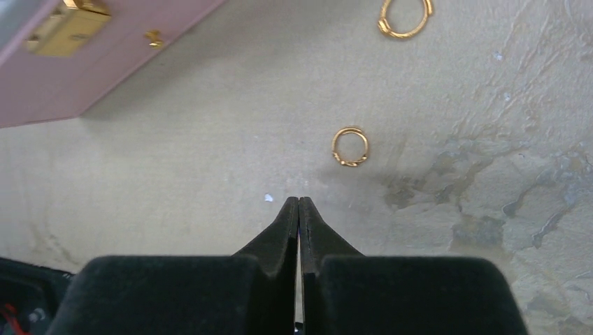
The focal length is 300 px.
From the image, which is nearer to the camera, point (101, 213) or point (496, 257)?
point (496, 257)

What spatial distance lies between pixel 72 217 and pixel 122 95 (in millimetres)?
136

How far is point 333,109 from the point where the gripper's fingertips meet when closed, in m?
0.06

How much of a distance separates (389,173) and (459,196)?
3.8cm

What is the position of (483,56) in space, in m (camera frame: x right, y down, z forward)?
(0.084, -0.054, 0.139)

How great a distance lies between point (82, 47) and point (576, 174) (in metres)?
0.24

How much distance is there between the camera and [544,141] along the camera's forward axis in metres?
0.14

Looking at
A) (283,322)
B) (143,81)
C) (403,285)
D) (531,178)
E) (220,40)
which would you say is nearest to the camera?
(403,285)

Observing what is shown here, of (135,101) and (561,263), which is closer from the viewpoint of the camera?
(561,263)

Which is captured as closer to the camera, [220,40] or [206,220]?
[220,40]

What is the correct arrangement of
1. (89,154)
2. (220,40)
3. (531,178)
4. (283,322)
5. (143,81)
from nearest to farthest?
(283,322), (531,178), (220,40), (143,81), (89,154)

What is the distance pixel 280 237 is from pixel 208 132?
0.413ft

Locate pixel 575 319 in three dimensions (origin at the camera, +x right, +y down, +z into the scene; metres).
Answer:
(0.145, 0.079, 0.160)

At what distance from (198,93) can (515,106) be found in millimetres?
173

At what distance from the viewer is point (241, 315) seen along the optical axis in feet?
0.10

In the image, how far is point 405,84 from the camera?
152 millimetres

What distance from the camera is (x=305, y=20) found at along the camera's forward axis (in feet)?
0.52

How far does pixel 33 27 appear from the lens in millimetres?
117

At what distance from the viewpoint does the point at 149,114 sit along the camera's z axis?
20.7 centimetres

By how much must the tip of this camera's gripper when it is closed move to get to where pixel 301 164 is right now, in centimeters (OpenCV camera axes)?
(0.1, -2.0, 3.4)

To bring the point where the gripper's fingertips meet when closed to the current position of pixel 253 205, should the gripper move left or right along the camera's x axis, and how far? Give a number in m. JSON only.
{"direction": "left", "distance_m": 0.031}

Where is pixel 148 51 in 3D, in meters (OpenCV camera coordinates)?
(-0.091, -0.072, 0.179)

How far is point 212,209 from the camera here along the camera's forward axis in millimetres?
214

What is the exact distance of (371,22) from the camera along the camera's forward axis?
0.15 m

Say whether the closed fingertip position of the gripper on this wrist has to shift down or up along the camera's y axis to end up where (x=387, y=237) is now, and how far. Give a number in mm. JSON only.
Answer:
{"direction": "down", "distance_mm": 23}

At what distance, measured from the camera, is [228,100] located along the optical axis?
186 mm

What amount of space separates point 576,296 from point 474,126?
10.5cm
